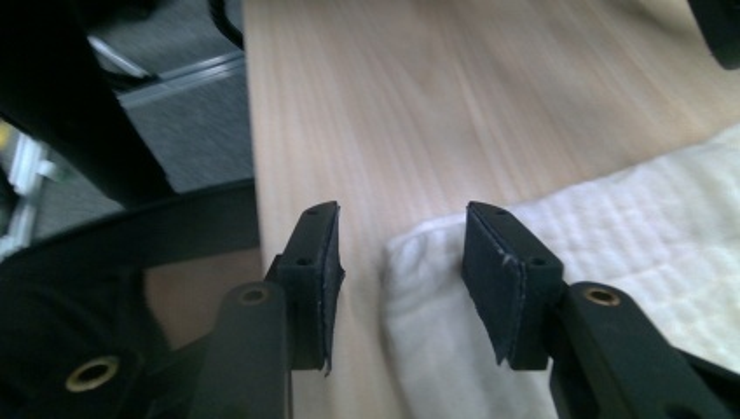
Query: Find the cloth. Give the pixel, then the depth in cm. Return JSON.
Result: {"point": [629, 236], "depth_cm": 11.2}
